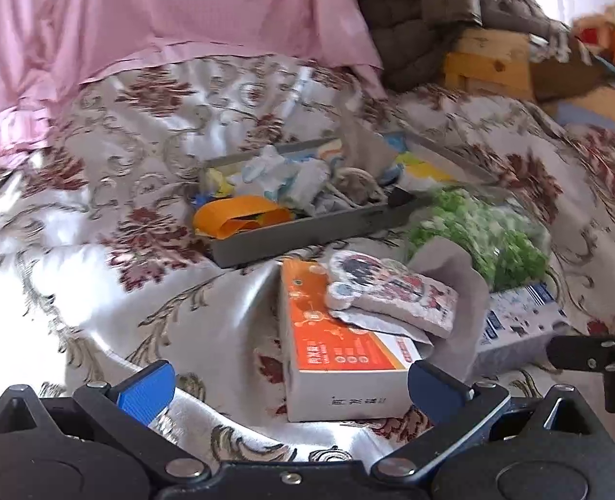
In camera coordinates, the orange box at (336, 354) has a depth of 192 mm.
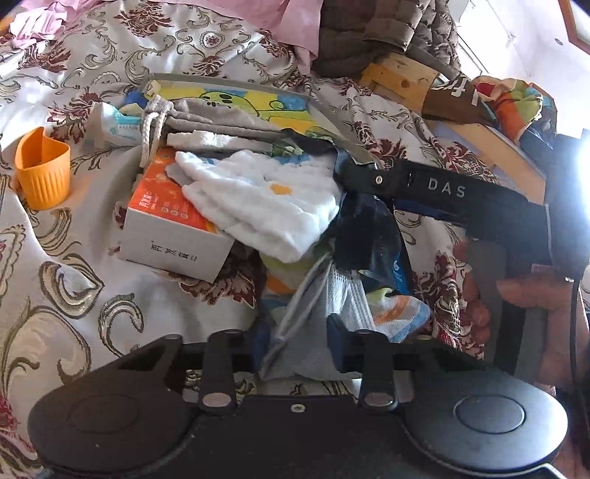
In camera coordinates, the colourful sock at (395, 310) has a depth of 204 mm.
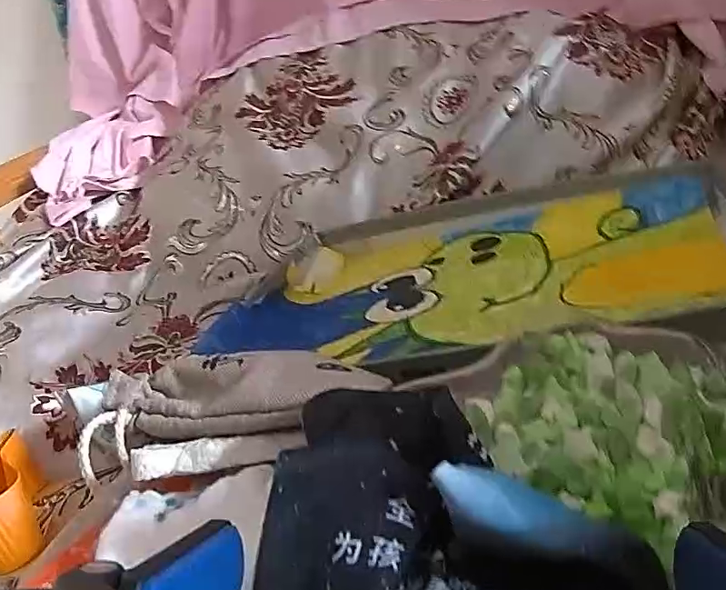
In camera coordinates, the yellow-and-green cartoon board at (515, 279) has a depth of 459 mm.
